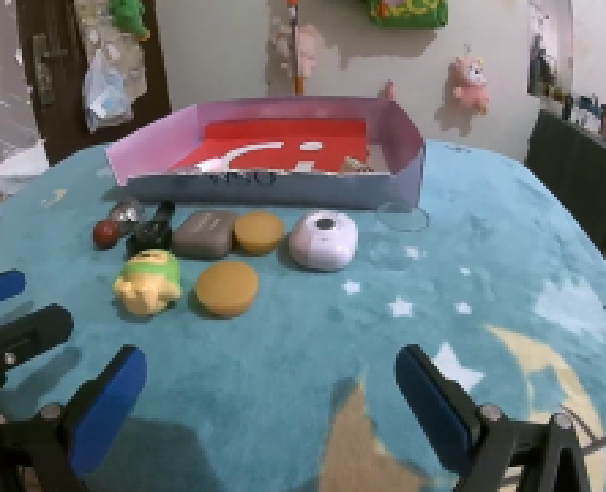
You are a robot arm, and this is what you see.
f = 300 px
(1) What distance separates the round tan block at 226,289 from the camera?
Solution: About 0.168 metres.
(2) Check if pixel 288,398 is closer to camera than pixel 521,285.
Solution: Yes.
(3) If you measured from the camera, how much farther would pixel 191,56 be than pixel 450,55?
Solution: About 0.176 metres.
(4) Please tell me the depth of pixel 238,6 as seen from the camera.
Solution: About 1.009 metres.
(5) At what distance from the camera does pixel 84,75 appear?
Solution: About 0.743 metres.
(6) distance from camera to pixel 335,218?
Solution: About 0.211 metres.
